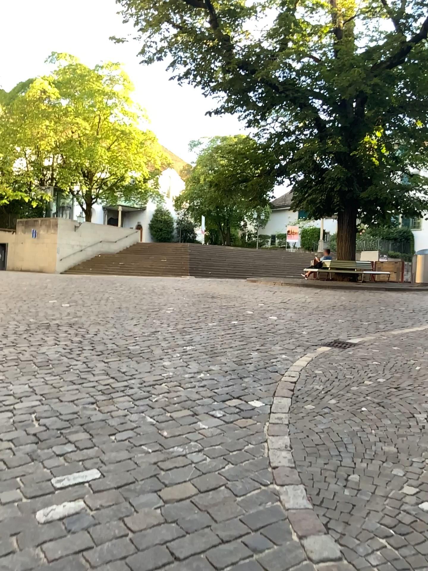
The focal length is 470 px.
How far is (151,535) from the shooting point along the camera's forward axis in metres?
2.21

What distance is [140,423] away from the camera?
349 centimetres

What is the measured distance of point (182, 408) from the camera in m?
3.88

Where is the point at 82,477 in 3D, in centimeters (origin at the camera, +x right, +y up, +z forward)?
(-73, -111, 266)

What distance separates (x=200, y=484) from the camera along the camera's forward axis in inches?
106

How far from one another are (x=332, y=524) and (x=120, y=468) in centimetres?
123

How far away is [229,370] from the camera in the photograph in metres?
4.96

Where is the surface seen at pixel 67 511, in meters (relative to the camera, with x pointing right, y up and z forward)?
(-0.72, -1.14, 2.34)

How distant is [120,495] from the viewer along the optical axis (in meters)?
2.52

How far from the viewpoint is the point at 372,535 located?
2291 millimetres

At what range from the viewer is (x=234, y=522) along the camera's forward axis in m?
2.36

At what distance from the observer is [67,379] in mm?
4402

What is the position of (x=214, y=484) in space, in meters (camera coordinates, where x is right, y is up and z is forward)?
(0.00, -1.17, 2.71)

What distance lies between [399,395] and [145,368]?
8.07 ft
